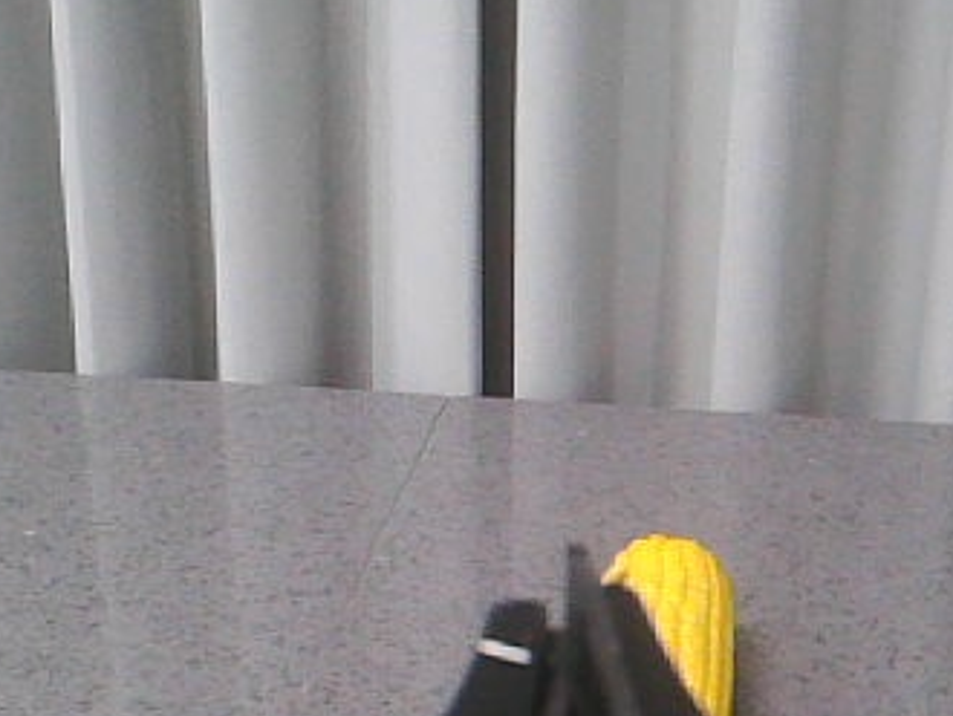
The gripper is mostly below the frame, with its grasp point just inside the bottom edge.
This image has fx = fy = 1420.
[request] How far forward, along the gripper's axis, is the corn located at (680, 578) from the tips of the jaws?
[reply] Only counting the approach direction, the corn located at (680, 578) is forward of the fingertip plane by 0.356m.
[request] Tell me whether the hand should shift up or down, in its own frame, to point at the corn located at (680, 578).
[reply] In the gripper's frame, the vertical direction toward the corn located at (680, 578) is down.
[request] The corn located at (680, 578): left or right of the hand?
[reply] Horizontally, the corn located at (680, 578) is offset from the gripper to the right.
